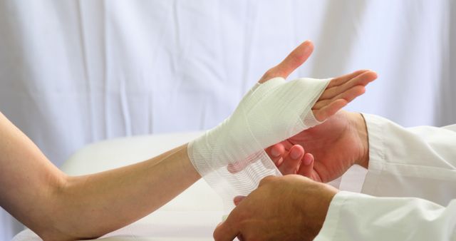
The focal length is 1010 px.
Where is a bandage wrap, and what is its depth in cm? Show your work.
Pixel: (254, 135)
Edges: (206, 180), (328, 79)
Span in pixels = sqrt((328 - 206)^2 + (180 - 79)^2) = 158 px
Actual span: about 17.5 cm
Depth = focal length * actual span / span in pixels = 1010 * 17.5 / 158 = 111.9 cm
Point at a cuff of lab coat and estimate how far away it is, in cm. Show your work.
Pixel: (374, 151)
Edges: (372, 192), (376, 115)
Span in pixels = sqrt((376 - 372)^2 + (192 - 115)^2) = 77 px
Actual span: about 9.3 cm
Depth = focal length * actual span / span in pixels = 1010 * 9.3 / 77 = 122.0 cm
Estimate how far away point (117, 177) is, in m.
1.168
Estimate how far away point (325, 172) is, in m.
1.218
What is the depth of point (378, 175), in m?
1.199
